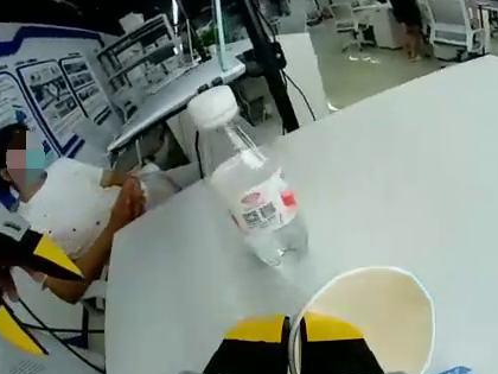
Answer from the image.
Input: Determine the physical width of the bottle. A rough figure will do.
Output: About 2 inches.
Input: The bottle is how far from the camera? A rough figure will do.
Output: About 7 inches.
